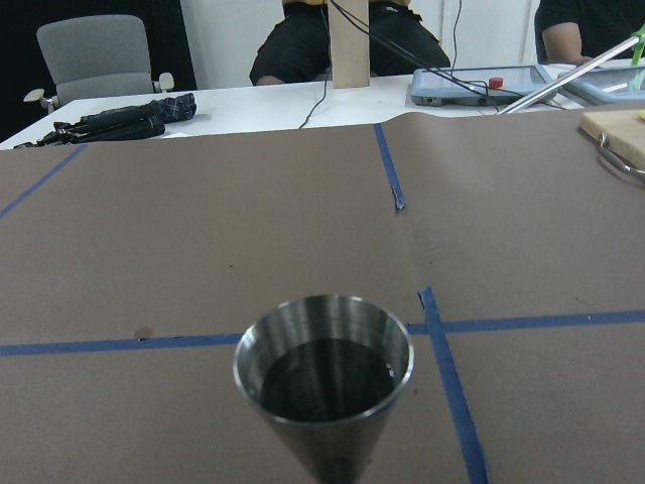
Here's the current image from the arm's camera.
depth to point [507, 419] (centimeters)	23.8
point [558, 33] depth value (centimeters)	135.1
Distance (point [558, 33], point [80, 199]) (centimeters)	138.8
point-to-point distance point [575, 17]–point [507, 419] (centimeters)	148.9
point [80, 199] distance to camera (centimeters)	50.2
